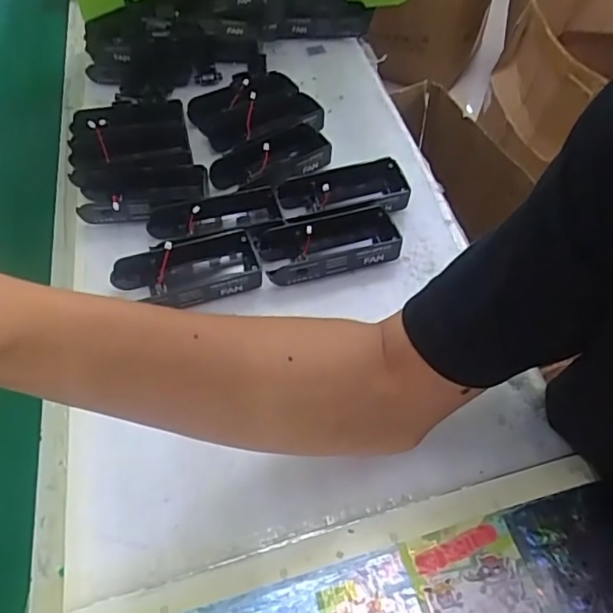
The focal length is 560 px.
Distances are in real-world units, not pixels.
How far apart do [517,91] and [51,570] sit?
118.4 centimetres

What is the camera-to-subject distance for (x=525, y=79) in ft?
3.741

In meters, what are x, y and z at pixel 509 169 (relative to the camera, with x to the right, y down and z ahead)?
(0.320, -0.217, 0.879)

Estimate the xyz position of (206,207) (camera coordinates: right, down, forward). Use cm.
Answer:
(-8.4, -8.3, 46.7)

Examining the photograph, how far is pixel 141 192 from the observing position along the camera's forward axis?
49.2 cm

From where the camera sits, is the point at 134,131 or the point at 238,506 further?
the point at 134,131

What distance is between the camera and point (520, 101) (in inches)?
45.33

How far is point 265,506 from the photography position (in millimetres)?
337

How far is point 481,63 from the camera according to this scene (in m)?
1.759

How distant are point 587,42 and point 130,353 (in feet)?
4.739

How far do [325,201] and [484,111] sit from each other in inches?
38.60

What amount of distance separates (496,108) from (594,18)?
33.9 cm

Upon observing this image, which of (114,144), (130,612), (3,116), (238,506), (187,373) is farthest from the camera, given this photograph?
(3,116)

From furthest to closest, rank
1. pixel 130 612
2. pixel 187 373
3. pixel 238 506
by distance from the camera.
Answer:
pixel 238 506
pixel 130 612
pixel 187 373

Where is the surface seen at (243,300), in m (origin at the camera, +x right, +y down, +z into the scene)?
(-0.049, -0.005, 0.428)

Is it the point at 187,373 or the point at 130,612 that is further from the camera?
the point at 130,612

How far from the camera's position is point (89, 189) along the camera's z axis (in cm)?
48.3

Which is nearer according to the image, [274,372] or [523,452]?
[274,372]

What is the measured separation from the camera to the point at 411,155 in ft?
1.737

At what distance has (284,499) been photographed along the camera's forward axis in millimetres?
341

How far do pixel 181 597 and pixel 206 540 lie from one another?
32mm

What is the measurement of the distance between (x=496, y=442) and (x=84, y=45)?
1.960ft

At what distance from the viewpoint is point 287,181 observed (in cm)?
47.3
